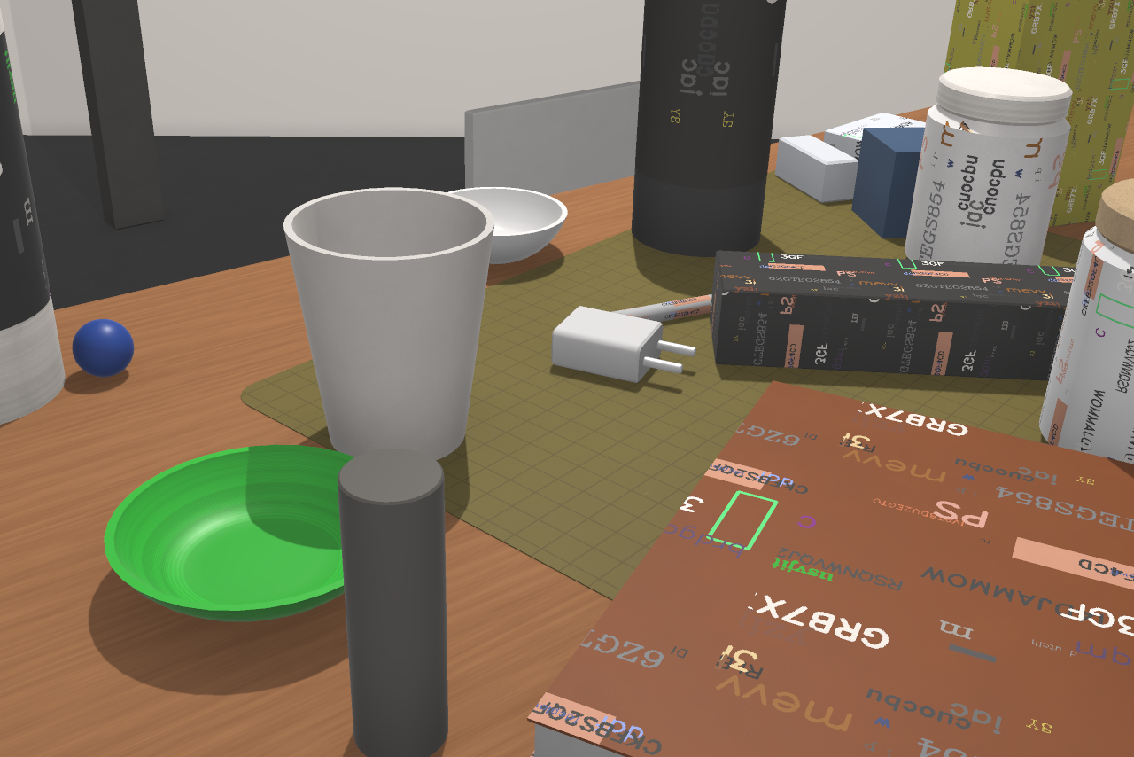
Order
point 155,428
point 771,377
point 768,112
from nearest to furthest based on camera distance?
point 155,428 → point 771,377 → point 768,112

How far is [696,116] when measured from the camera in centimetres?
65.2

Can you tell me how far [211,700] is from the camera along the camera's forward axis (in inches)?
14.18

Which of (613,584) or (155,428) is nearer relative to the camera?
(613,584)

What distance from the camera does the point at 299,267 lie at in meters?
0.444

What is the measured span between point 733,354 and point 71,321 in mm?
317

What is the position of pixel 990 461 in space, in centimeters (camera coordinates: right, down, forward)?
(16.0, 3.1, 46.3)

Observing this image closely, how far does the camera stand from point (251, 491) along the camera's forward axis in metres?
0.443

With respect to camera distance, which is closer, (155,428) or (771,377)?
(155,428)

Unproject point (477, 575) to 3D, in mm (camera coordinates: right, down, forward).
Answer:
(-31, 68, 418)

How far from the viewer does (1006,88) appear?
24.58 inches

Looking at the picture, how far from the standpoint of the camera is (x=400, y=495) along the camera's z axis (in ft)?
0.994

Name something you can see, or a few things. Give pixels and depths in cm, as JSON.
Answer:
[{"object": "block", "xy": [816, 168], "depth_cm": 77.5}, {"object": "ball", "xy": [103, 347], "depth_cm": 52.3}]

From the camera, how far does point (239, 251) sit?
2.552 m

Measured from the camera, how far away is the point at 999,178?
62.5 centimetres

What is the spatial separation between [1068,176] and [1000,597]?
43.2 cm

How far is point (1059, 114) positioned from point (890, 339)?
16.7 cm

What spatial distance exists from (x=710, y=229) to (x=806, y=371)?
0.475 ft
